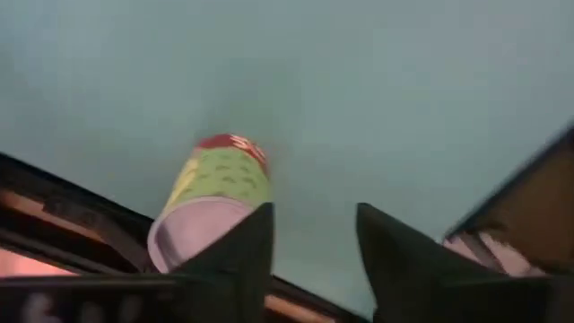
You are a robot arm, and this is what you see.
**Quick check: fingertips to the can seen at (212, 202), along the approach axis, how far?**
2.9 cm

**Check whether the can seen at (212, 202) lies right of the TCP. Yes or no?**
No

